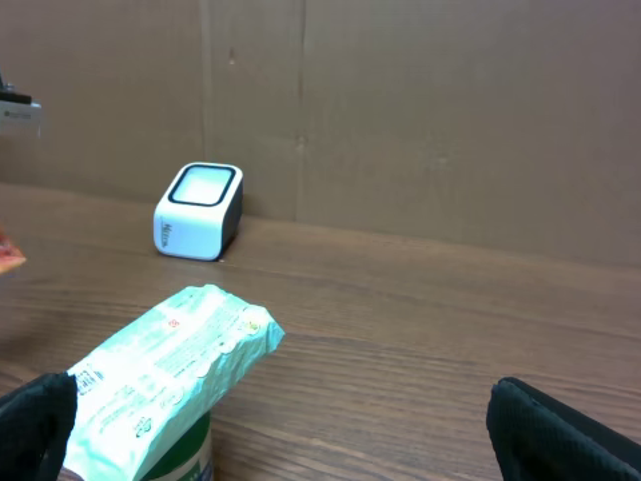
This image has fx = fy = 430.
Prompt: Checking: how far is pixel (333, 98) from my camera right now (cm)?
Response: 57.1cm.

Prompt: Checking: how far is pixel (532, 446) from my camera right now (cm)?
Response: 8.2cm.

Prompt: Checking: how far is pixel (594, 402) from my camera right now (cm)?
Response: 36.0cm.

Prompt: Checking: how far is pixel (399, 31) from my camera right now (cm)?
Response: 52.4cm.

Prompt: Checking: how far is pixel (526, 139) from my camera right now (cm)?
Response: 54.4cm.

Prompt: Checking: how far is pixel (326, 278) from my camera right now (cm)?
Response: 50.6cm.

